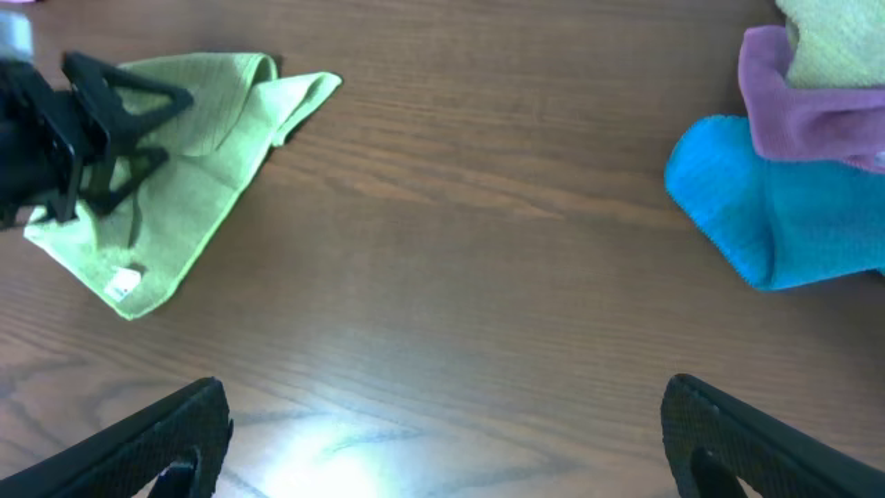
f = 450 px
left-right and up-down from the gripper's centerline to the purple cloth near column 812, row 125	25.6 centimeters right / 2.1 centimeters up
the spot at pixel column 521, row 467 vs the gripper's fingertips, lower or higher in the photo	lower
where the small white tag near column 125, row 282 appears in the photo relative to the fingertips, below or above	above
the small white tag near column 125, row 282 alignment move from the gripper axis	28.5 centimeters left / 12.5 centimeters down
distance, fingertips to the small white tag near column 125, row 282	41.7 centimeters
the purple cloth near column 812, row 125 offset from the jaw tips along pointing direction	24.3 centimeters
